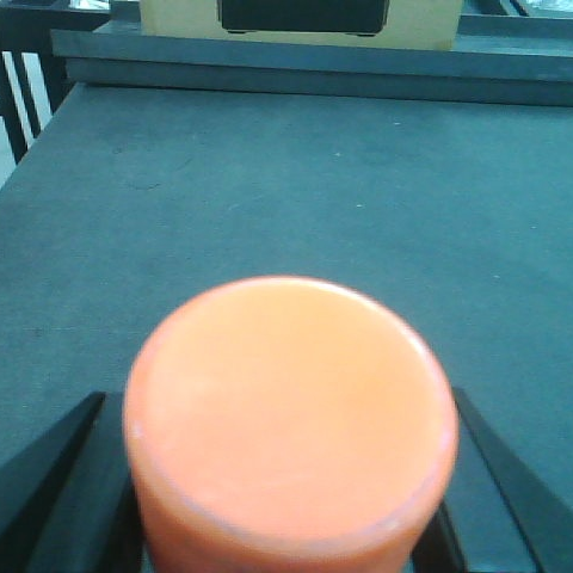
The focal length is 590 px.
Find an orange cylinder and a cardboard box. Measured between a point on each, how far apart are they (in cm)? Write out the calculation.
Orange cylinder: pixel (293, 424), depth: about 8.3 cm
Cardboard box: pixel (419, 24), depth: about 84.8 cm
Difference across the image: about 41.3 cm
Depth difference = 84.8 - 8.3 = 76.5 cm
Distance = sqrt(difference across the image^2 + depth difference^2) = sqrt(41.3^2 + 76.5^2) = 86.9 cm
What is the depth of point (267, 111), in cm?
84.4
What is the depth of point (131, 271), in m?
0.581
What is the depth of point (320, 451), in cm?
8.0
